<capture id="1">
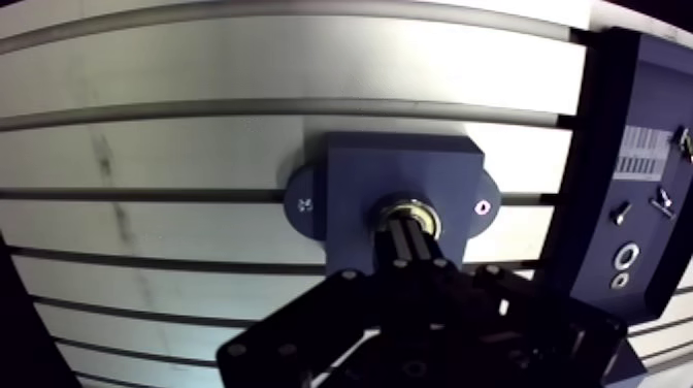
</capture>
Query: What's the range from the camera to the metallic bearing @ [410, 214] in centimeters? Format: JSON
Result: {"estimate_cm": 18.1}
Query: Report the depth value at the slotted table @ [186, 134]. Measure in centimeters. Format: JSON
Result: {"estimate_cm": 19.6}
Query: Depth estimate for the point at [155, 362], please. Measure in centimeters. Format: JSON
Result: {"estimate_cm": 28.5}
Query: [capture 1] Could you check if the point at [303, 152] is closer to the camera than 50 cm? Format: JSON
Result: {"estimate": true}
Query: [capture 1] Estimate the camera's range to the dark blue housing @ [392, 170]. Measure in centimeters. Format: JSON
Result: {"estimate_cm": 18.0}
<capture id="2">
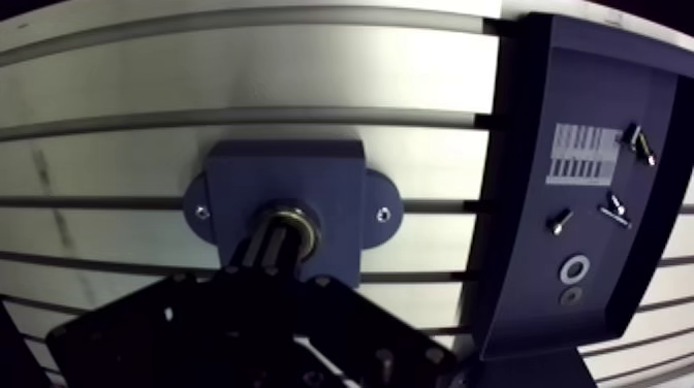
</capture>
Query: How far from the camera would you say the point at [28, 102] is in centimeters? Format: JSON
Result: {"estimate_cm": 18.0}
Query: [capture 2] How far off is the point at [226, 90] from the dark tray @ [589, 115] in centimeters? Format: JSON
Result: {"estimate_cm": 19.3}
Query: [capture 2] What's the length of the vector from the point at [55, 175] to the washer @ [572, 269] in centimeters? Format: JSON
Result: {"estimate_cm": 34.4}
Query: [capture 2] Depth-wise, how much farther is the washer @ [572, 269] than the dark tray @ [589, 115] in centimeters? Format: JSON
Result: {"estimate_cm": 4.9}
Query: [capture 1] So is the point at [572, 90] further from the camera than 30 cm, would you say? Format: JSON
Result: {"estimate": false}
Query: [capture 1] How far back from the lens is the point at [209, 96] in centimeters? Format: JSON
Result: {"estimate_cm": 18.6}
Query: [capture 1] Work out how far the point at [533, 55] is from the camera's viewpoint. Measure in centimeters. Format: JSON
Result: {"estimate_cm": 17.6}
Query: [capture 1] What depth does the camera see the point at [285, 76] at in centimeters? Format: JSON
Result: {"estimate_cm": 18.3}
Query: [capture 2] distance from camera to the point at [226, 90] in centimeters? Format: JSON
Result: {"estimate_cm": 18.4}
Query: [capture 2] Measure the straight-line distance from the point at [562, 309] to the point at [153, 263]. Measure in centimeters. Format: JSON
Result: {"estimate_cm": 28.5}
